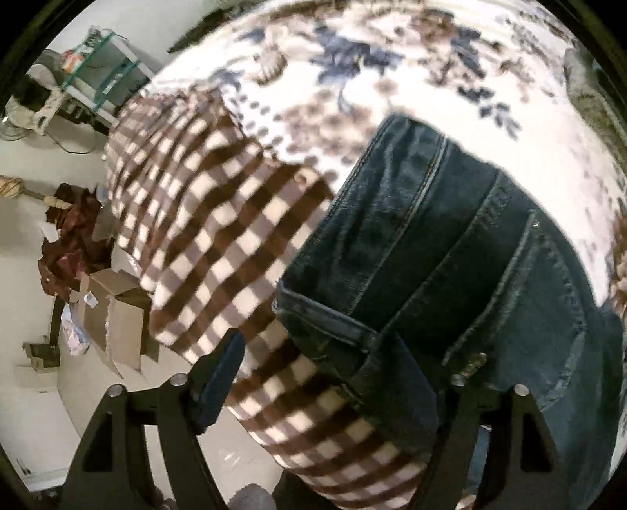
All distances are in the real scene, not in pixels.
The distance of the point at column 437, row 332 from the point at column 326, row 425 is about 0.101 m.
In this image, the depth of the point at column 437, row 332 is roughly 0.105 m.
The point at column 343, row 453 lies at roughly 0.135 m from the camera.
